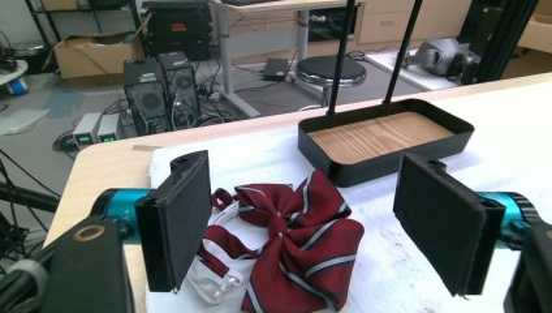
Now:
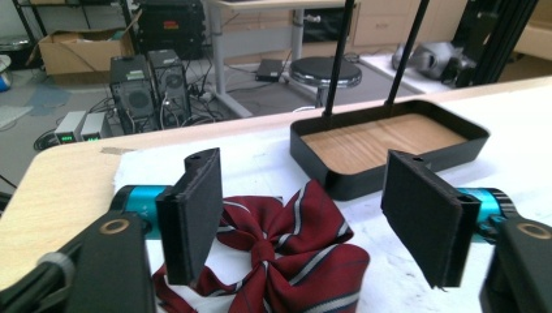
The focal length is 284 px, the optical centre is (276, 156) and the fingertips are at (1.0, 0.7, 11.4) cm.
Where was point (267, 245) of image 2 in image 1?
[281, 221]
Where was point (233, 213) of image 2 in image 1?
[252, 196]
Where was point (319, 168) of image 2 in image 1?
[323, 160]
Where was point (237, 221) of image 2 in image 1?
[256, 202]
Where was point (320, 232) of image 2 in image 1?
[324, 211]
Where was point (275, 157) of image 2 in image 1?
[285, 151]
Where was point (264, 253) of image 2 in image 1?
[279, 227]
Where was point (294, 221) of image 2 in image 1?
[303, 202]
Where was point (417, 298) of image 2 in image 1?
[403, 261]
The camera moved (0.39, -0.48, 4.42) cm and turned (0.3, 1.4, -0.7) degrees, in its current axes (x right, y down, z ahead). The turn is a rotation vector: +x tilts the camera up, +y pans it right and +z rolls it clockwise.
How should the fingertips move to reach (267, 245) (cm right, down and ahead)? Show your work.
Match in image 1: (281, 221)
Lens distortion: small
With the camera's turn undone = (281, 221) rotated by (-0.3, -1.4, 0.7) degrees = (273, 223)
Shift in y = 223 - 245 = -22 px
Pixels from centre = 223 - 156 = 67 px
Depth = (focal length * move down - pixels from centre * move ahead) / shift = (284 * (-0.48) - 67 * 4.42) / (-22) = (-136.32 - 296.14) / (-22) = -432.46 / (-22) = 19.7 cm
Right of the camera = (x - centre x) * depth / focal length = (267 - 276) * 19.7 / 284 = -0.6 cm
Down from the camera = (y - centre y) * depth / focal length = (245 - 156) * 19.7 / 284 = 6.2 cm
From the fingertips = (right, down, depth) - fingertips = (-0.6, 6.2, 19.7) - (1.0, 0.7, 11.4) = (-1.6, 5.5, 8.3) cm
Between the fingers? no
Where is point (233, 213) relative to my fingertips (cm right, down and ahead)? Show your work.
Match in image 1: (252, 196)
Lens distortion: small
With the camera's turn undone = (252, 196) rotated by (-0.3, -1.4, 0.7) degrees = (244, 197)
Shift in y = 197 - 213 = -16 px
Pixels from centre = 197 - 156 = 41 px
Depth = (focal length * move down - pixels from centre * move ahead) / shift = (284 * (-0.48) - 41 * 4.42) / (-16) = (-136.32 - 181.22) / (-16) = -317.54 / (-16) = 19.8 cm
Right of the camera = (x - centre x) * depth / focal length = (233 - 276) * 19.8 / 284 = -3.0 cm
Down from the camera = (y - centre y) * depth / focal length = (213 - 156) * 19.8 / 284 = 4.0 cm
From the fingertips = (right, down, depth) - fingertips = (-3.0, 4.0, 19.8) - (1.0, 0.7, 11.4) = (-4.0, 3.3, 8.4) cm
Between the fingers? no
